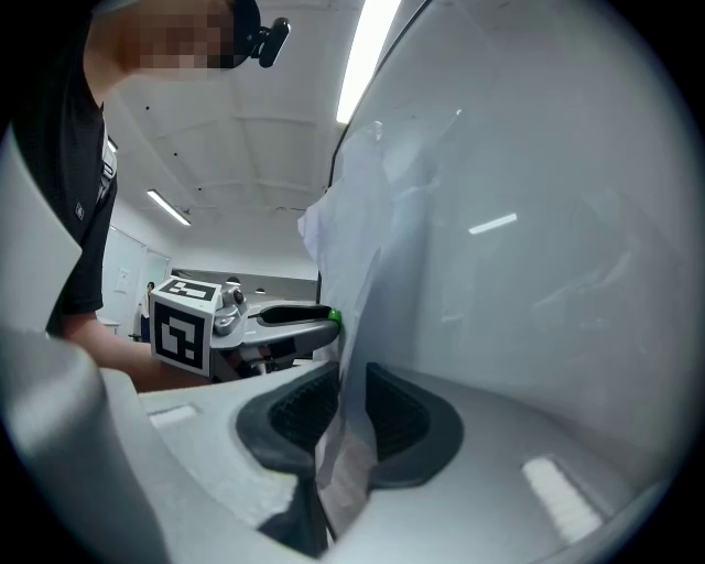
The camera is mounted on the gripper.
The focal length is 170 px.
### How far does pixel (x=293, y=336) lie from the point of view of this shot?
15.4cm

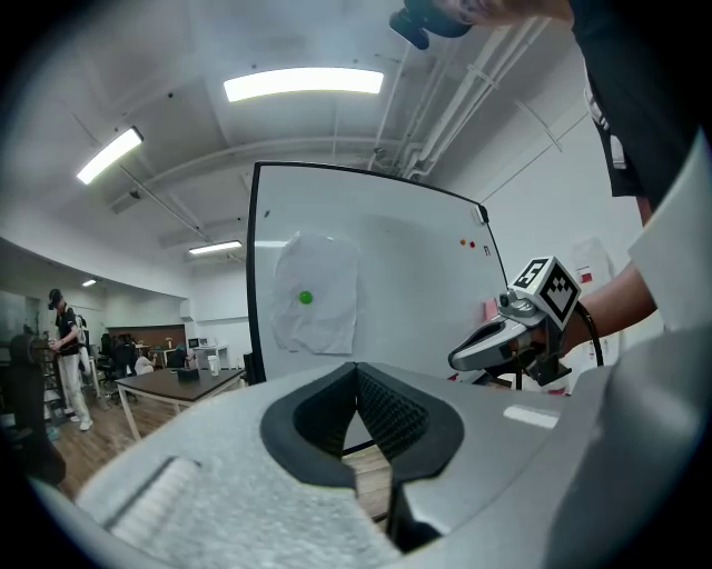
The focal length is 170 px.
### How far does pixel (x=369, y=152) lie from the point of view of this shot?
224.6cm

